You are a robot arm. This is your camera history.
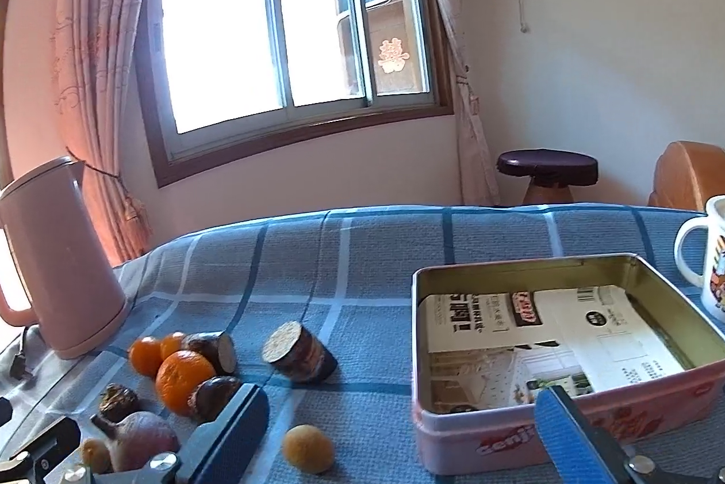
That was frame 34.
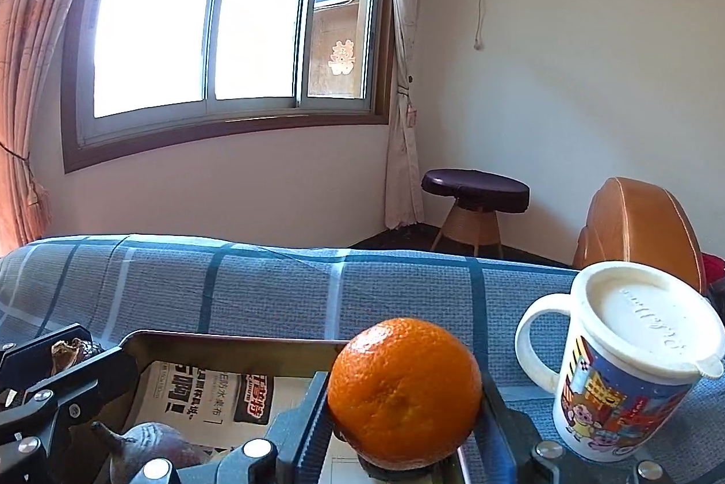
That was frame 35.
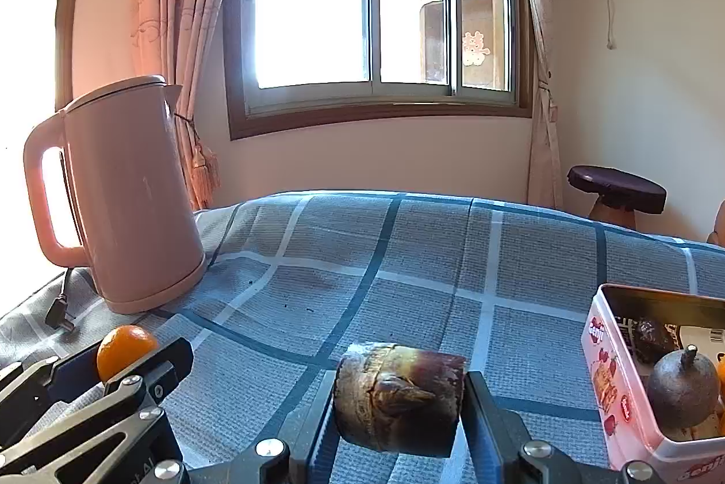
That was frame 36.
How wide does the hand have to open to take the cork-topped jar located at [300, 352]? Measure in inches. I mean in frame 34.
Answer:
2.0 inches.
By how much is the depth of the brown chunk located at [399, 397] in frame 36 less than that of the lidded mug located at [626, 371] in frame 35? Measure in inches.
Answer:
1.7 inches.
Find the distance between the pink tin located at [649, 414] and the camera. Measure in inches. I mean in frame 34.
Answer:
5.9 inches.
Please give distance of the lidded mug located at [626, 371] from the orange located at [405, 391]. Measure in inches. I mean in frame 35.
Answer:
4.5 inches.
